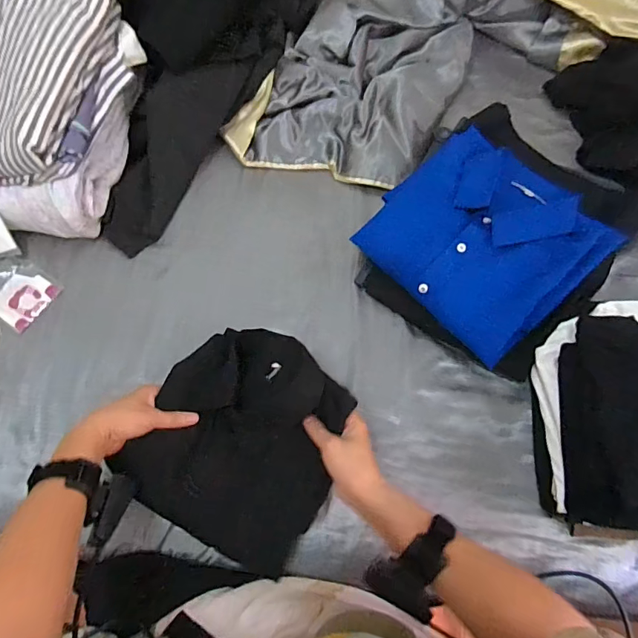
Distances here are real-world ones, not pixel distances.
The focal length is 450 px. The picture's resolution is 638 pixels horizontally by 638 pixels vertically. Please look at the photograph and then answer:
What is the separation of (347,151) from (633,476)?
59.9cm

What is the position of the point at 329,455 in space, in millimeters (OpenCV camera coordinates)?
(11, 147, 487)

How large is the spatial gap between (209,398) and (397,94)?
58.7 centimetres

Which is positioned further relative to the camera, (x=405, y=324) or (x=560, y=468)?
(x=405, y=324)

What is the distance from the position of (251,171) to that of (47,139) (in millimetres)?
294

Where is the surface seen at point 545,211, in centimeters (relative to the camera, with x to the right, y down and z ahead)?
(32.0, -15.2, 64.0)

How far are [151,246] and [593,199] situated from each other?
26.45 inches

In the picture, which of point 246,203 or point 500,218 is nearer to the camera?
point 500,218

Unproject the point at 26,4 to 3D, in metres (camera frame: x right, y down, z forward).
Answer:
(-0.420, -0.451, 0.656)

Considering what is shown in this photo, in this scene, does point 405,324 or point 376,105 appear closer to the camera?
point 405,324

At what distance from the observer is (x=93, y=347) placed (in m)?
0.639

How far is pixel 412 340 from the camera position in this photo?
25.67 inches

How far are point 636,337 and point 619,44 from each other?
0.607 meters

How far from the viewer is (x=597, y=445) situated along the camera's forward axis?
1.672 ft

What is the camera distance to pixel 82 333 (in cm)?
64.8

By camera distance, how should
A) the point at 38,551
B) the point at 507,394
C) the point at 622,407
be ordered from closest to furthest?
the point at 38,551 → the point at 622,407 → the point at 507,394

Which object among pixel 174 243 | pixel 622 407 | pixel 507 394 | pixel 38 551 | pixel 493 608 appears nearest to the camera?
pixel 38 551

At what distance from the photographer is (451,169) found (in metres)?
0.677

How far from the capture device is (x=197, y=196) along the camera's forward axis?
2.440 feet

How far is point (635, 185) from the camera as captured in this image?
695 mm

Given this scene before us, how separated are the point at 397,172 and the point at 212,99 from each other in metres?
0.326

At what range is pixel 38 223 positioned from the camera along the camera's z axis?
0.672m

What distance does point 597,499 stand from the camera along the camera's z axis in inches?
19.72
